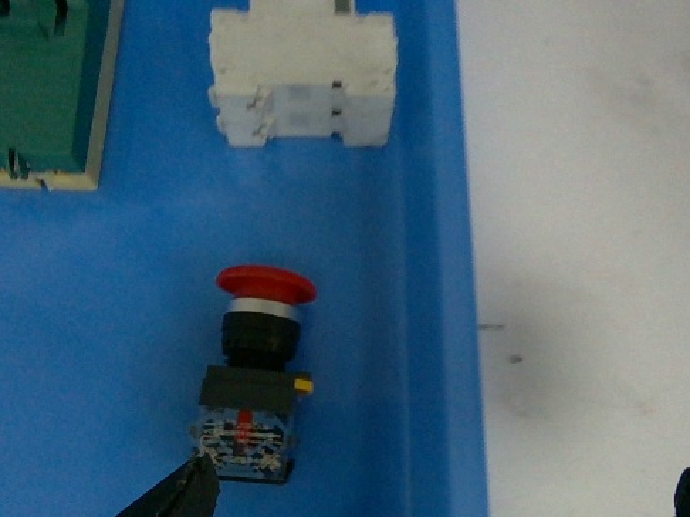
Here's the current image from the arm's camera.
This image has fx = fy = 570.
Prompt: Which side of the fingers is the button @ 256,379 on, and how far over? A rough figure will do.
Response: Left 53 millimeters.

Prompt: With 230 millimeters more along my pointing direction, would I still be short of the tray @ 464,351? Answer yes or no.
Response: No.

Prompt: Please say if the green block @ 31,94 is on the left or right of the tool.
Response: Left.

Prompt: Looking down the gripper's axis, how far ahead of the tips is the green block @ 31,94? A rough figure will do.
Response: Roughly 161 millimeters.

Prompt: Which way should I jog the tool to line it up with the tray @ 464,351, left or right?
Response: Right.

